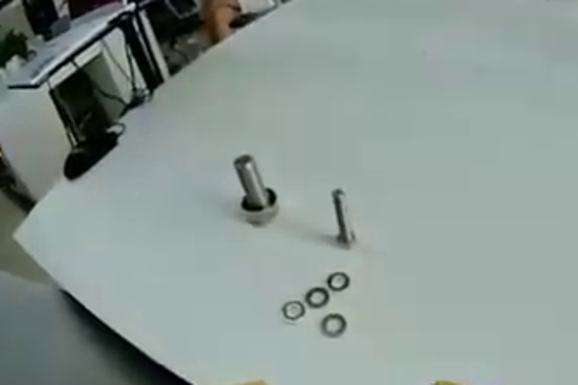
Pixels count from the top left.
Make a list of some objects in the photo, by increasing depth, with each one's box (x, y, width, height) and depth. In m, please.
1. metal washer: [319, 314, 28, 24]; 0.272 m
2. metal washer: [304, 286, 26, 23]; 0.291 m
3. metal bolt: [234, 154, 35, 56]; 0.311 m
4. metal bolt: [332, 189, 24, 59]; 0.315 m

